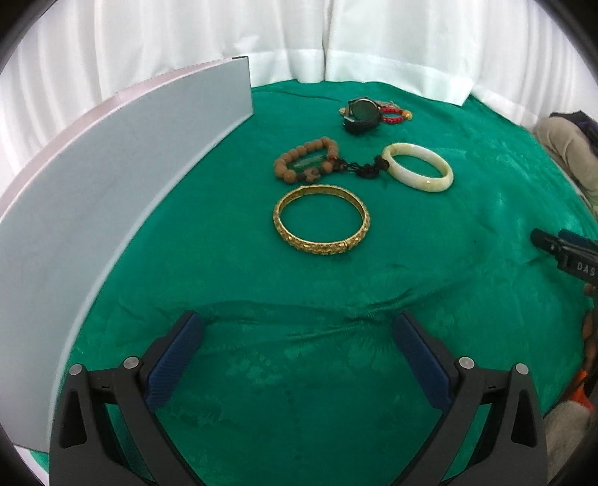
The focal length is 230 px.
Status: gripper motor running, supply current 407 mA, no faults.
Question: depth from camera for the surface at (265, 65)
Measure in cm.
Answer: Approximately 41.7 centimeters.

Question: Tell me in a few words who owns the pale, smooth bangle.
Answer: Can't tell from the photo.

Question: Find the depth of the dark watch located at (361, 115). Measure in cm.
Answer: Its depth is about 27.4 centimeters.

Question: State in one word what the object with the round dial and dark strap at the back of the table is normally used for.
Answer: Timekeeping

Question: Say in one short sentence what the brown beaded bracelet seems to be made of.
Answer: It seems to be made of wooden beads.

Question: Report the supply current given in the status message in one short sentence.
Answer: The supply current is 407 mA.

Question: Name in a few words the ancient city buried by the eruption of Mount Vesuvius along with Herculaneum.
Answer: The Roman city of Pompeii

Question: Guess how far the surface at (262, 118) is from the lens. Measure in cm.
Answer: Estimated at 29.5 centimeters.

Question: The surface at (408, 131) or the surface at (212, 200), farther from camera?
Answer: The surface at (408, 131), I'd say.

